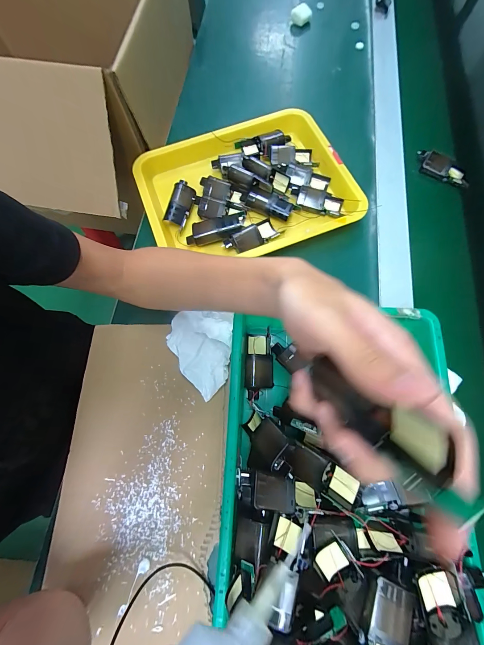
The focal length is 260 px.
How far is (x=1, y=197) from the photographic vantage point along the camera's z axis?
0.714 ft

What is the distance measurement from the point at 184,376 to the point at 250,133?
1.462ft

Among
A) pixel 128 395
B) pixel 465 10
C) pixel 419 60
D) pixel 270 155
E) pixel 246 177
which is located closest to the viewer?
pixel 128 395

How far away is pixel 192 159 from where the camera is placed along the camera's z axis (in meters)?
0.483

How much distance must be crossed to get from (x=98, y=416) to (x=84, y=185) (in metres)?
0.352

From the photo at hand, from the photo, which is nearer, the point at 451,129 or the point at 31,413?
the point at 31,413

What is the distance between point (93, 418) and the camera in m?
0.353

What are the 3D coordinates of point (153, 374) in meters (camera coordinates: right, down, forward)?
(-0.123, 0.072, 0.366)

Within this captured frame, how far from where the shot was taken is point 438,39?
2.785ft

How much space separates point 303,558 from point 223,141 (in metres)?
0.604

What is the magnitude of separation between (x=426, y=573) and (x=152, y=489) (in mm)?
287

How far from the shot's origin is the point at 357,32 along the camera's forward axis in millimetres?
613

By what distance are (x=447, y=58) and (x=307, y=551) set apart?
148.4 centimetres

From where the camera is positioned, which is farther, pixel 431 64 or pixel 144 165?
pixel 431 64

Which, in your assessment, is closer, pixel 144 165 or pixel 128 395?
pixel 128 395

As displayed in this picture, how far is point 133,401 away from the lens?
357mm

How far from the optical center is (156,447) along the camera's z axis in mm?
337

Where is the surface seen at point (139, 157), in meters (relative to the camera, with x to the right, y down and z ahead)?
(-0.175, -0.283, 0.451)

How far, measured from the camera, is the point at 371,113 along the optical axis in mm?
513

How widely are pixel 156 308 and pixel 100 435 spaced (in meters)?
0.183

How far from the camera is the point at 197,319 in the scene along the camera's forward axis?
1.249ft

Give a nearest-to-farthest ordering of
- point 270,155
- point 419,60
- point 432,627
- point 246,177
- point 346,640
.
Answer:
point 432,627 → point 346,640 → point 246,177 → point 270,155 → point 419,60

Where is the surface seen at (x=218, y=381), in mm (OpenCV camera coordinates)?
(-30, 77, 344)
